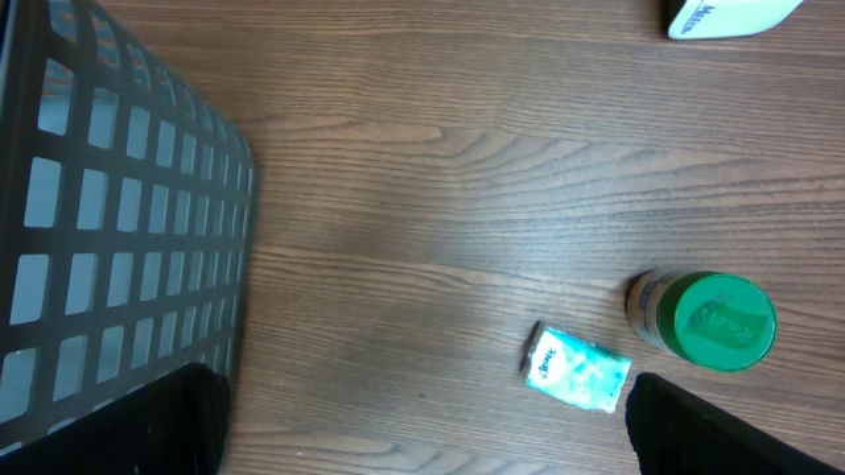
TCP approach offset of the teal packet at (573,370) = 191 mm
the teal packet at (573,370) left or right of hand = right
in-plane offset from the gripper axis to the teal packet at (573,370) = right 120 mm, down 173 mm
